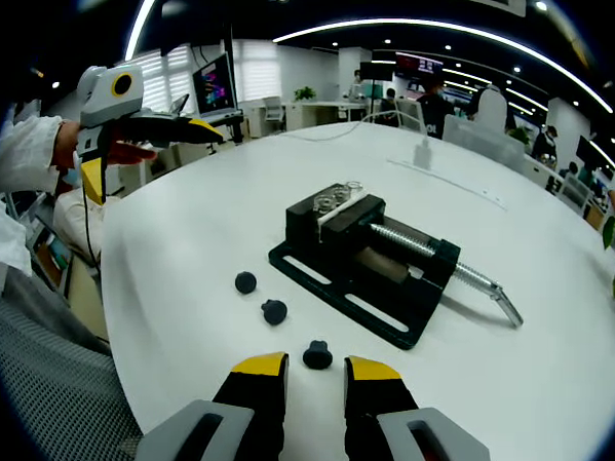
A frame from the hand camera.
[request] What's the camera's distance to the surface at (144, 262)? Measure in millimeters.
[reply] About 206 millimeters.
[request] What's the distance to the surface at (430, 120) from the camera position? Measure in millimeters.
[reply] About 1771 millimeters.
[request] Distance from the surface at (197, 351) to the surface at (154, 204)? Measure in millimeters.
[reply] About 329 millimeters.
